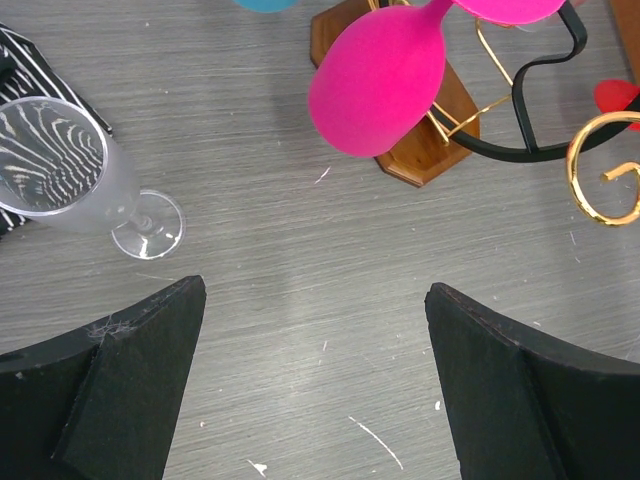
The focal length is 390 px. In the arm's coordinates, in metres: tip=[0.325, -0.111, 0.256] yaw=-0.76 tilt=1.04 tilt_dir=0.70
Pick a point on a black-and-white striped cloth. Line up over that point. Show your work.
Black-and-white striped cloth: at (27, 75)
Spot straight below the gripper: (268, 293)
Offset right in the image ≈ -0.223 m
Offset up in the image ≈ 0.188 m
Image right, in the arm's axes = (cos(yaw), sin(yaw)) = (cos(-0.76), sin(-0.76)) = (0.725, -0.689)
Image up, in the arm's axes = (-sin(yaw), cos(yaw)) = (0.689, 0.725)
Move = offset right × image right + offset up × image up = -0.223 × (0.725, -0.689) + 0.188 × (0.689, 0.725) = (-0.032, 0.290) m
Target = tip + move = (0.325, -0.111) + (-0.032, 0.290) = (0.293, 0.179) m
Distance to move = √((-0.032)² + 0.290²) = 0.292 m
Already lined up (within 0.02 m)? 0.292 ≥ 0.02, so no
